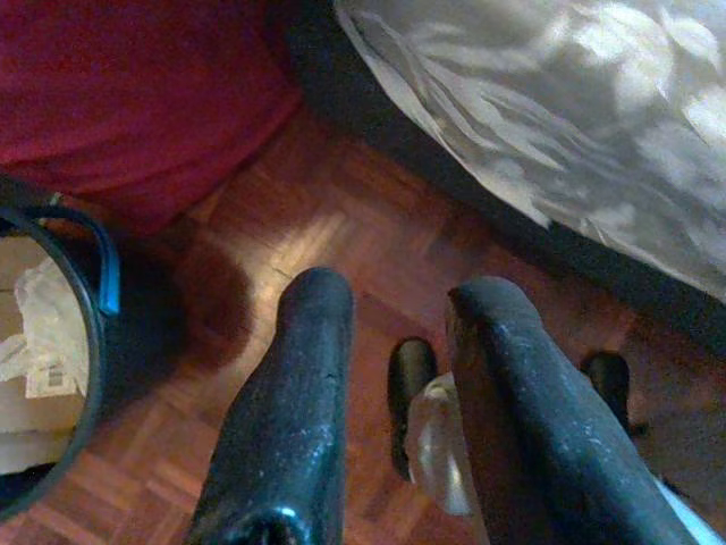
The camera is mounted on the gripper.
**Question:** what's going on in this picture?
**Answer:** a gripper's two dark fingers point out over a wooden floor, with a bucket-like container, some red fabric and a patterned grey and white fabric around them.

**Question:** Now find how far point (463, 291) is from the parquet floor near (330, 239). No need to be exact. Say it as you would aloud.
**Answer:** Fifty-seven centimetres

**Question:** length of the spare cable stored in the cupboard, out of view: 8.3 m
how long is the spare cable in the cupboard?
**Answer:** 8.3 m long

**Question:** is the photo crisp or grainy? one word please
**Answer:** grainy

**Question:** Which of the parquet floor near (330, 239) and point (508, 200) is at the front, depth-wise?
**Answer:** Point (508, 200)

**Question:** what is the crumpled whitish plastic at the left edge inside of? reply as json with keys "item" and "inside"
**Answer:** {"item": "crumpled whitish plastic", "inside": "dark round container"}

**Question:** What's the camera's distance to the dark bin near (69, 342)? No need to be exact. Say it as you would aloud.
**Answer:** Fifty centimetres

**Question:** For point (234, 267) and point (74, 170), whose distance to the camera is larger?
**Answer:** Point (234, 267)

